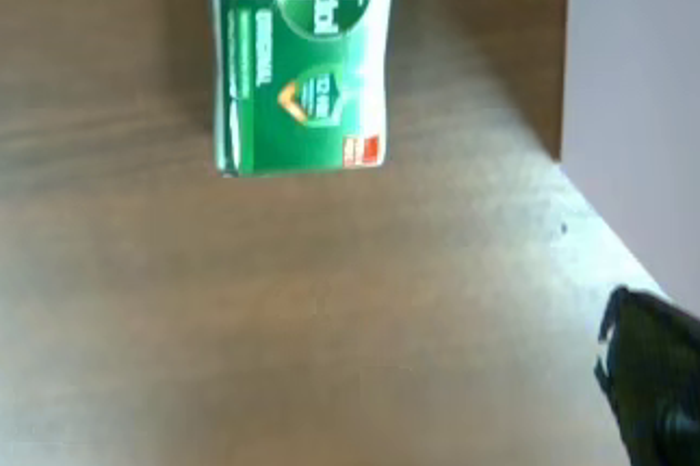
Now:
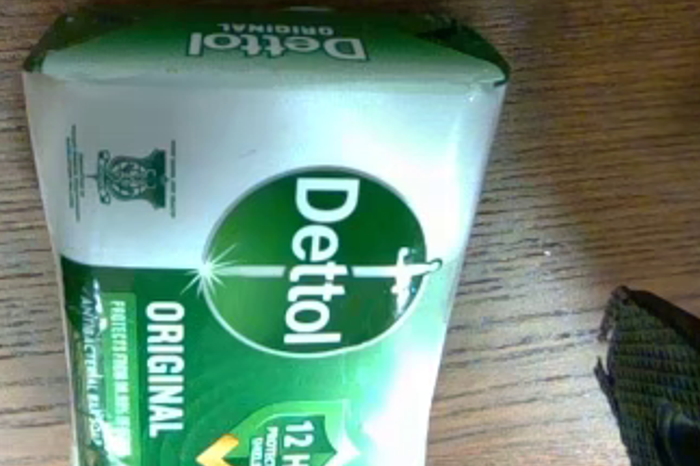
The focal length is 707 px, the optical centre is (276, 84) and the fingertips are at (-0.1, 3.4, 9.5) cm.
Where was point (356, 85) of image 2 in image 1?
out of view
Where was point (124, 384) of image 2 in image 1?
[245, 57]
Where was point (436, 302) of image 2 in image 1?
[378, 11]
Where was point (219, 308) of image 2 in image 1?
[286, 15]
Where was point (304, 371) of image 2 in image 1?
[324, 48]
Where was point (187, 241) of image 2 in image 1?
out of view
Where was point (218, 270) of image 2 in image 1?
out of view
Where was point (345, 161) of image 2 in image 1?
out of view
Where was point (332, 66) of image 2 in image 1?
out of view
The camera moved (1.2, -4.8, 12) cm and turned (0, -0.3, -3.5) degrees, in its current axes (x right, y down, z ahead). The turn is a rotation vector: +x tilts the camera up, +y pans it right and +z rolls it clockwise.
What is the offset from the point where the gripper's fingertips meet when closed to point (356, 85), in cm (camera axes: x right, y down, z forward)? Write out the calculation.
In image 1: out of view, so can't triangulate
Estimated depth ≈ 7.8 cm
Right of the camera = (x − centre x) × depth / focal length = (356 − 276) × 7.8 / 707 = 0.9 cm
Down from the camera = (y − centre y) × depth / focal length = (85 − 84) × 7.8 / 707 = 0.0 cm
Offset = (right, down, depth) − fingertips = (0.9, 0.0, 7.8) − (-0.1, 3.4, 9.5) = (1.0, -3.4, -1.7) cm
Between the fingers? no
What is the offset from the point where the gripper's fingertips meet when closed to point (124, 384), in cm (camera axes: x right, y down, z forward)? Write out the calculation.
In image 1: (245, 57)
Lens distortion: small
With the camera's turn undone = (245, 57) rotated by (0, 0.3, 3.5) degrees = (250, 55)
Shift in y = 55 − 384 = -329 px
Pixels from centre = 55 − 84 = -29 px
Depth = (focal length × move down − pixels from centre × move ahead) / shift = (707 × (-4.8) − (-29) × 12) / (-329) = (-3393.6 − (-348)) / (-329) = -3045.6 / (-329) = 9.3 cm
Right of the camera = (x − centre x) × depth / focal length = (124 − 276) × 9.3 / 707 = -2.0 cm
Down from the camera = (y − centre y) × depth / focal length = (384 − 84) × 9.3 / 707 = 3.9 cm
Offset = (right, down, depth) − fingertips = (-2.0, 3.9, 9.3) − (-0.1, 3.4, 9.5) = (-1.9, 0.5, -0.2) cm
Between the fingers? yes
